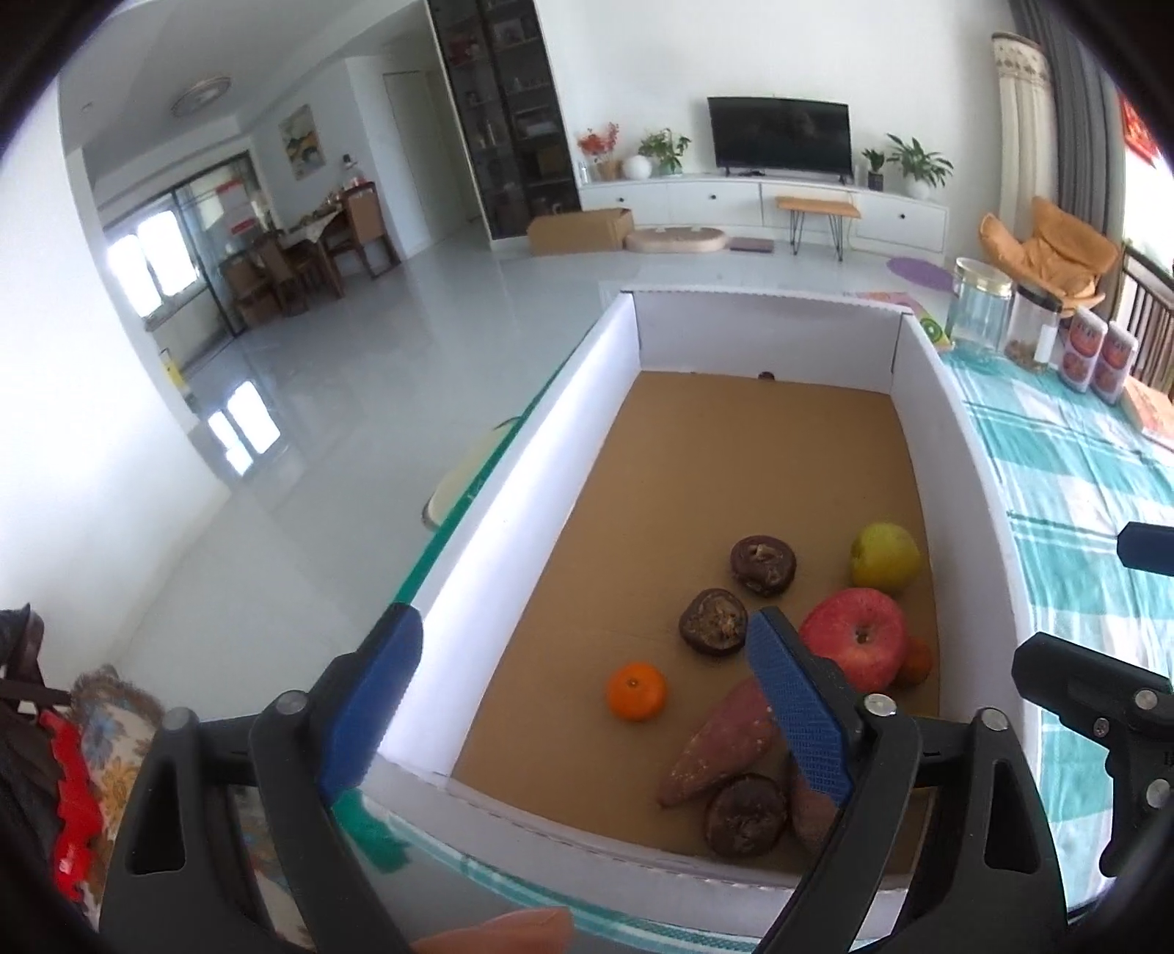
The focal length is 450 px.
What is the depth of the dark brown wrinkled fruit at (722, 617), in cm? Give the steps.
Actual size ≈ 4.0 cm
Endpoints: (692, 648), (740, 600)
Size in the image = sqrt((740 - 692)^2 + (648 - 600)^2) = 68 px
Distance = focal length * actual size / size in the image = 450 * 4.0 / 68 = 26.5 cm
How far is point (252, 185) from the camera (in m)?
3.176
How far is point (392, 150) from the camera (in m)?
3.015
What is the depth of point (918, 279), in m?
1.763
